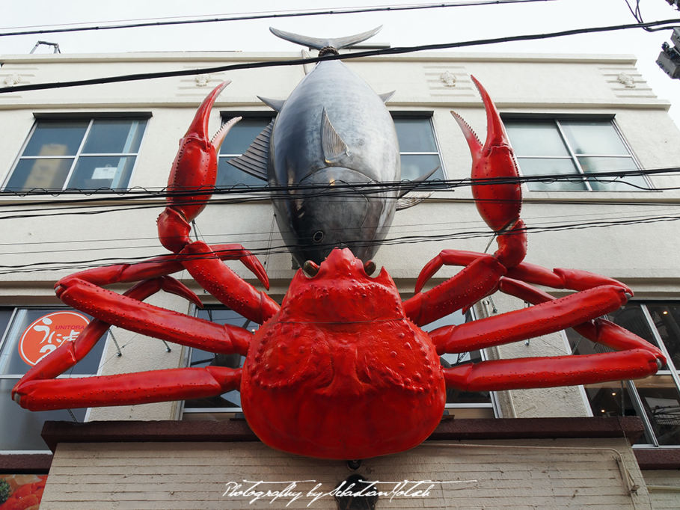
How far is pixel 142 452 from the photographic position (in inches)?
156

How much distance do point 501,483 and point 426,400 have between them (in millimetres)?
1248

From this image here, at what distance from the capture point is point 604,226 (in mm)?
7068

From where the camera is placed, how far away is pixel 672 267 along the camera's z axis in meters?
6.61

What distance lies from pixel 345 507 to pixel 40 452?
373 cm

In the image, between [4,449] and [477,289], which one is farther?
[4,449]

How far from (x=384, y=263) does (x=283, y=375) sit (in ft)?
11.4

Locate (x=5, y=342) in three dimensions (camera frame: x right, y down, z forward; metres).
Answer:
(-4.41, 1.15, 5.89)

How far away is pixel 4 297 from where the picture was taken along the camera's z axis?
20.3ft

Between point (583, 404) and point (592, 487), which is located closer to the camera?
point (592, 487)

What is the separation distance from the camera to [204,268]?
4.11 metres

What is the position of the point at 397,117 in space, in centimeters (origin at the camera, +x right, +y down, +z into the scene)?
(113, -271, 896)

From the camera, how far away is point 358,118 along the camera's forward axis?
17.7 ft

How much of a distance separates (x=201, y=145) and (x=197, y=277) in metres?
1.31

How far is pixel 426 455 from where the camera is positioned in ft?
13.1

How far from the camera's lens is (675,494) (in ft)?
15.1

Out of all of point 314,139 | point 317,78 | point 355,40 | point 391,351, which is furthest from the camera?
point 355,40

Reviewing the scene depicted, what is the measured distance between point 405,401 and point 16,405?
495cm

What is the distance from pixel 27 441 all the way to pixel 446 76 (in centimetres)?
937

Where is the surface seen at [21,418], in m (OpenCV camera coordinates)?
(-3.80, 1.95, 5.33)

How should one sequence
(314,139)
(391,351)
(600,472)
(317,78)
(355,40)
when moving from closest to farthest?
1. (391,351)
2. (600,472)
3. (314,139)
4. (317,78)
5. (355,40)

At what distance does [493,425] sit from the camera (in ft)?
13.4

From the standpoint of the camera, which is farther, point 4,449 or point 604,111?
point 604,111
